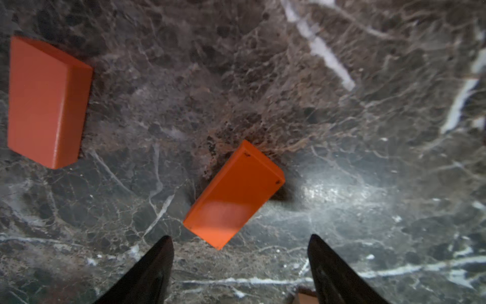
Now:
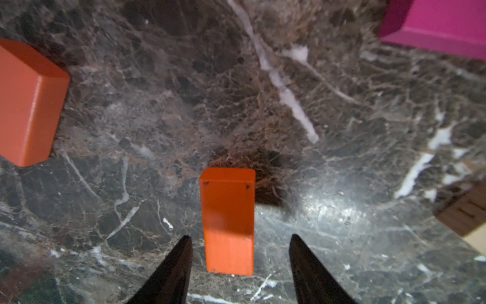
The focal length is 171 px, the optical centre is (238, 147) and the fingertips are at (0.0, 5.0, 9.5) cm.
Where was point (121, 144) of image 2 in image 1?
[150, 131]
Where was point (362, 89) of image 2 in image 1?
[395, 22]
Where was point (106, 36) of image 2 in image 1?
[126, 18]
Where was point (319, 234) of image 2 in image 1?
[364, 188]
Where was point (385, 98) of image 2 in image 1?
[421, 27]
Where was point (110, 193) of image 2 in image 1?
[143, 185]
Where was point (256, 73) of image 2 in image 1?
[283, 26]
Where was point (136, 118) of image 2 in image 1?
[163, 100]
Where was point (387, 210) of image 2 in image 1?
[434, 149]
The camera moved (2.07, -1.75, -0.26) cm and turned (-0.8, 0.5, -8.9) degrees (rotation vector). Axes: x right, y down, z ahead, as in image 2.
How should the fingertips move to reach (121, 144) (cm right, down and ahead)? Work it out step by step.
Same point in image 1: (150, 131)
Lens distortion: small
Without the rotation = (150, 131) rotated by (0.8, -0.5, 8.9) degrees = (152, 115)
Disparity in x = 152 − 121 = 31 px
Pixels from centre = 152 − 238 = -86 px
Depth = (focal length × move right − pixels from centre × move ahead) ÷ disparity = (171 × 2.07 − (-86) × (-0.26)) ÷ 31 = (353.97 − 22.36) ÷ 31 = 331.61 ÷ 31 = 10.7 cm
Right of the camera = (x − centre x) × depth ÷ focal length = (121 − 238) × 10.7 ÷ 171 = -7.3 cm
Down from the camera = (y − centre y) × depth ÷ focal length = (144 − 147) × 10.7 ÷ 171 = -0.2 cm
Offset = (right, down, depth) − fingertips = (-7.3, -0.2, 10.7) − (0.0, 5.0, 9.5) = (-7.3, -5.2, 1.2) cm
Between the fingers? no
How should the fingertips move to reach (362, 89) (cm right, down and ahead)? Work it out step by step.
Same point in image 1: (395, 22)
Lens distortion: small
Without the rotation = (395, 22) rotated by (0.8, -0.5, 8.9) degrees = (411, 45)
Disparity in x = 411 − 362 = 49 px
Pixels from centre = 411 − 238 = 173 px
Depth = (focal length × move right − pixels from centre × move ahead) ÷ disparity = (171 × 2.07 − 173 × (-0.26)) ÷ 49 = (353.97 − (-44.98)) ÷ 49 = 398.95 ÷ 49 = 8.1 cm
Right of the camera ≈ 5.9 cm
Down from the camera ≈ -2.6 cm
Offset = (right, down, depth) − fingertips = (5.9, -2.6, 8.1) − (0.0, 5.0, 9.5) = (5.9, -7.6, -1.4) cm
Between the fingers? no
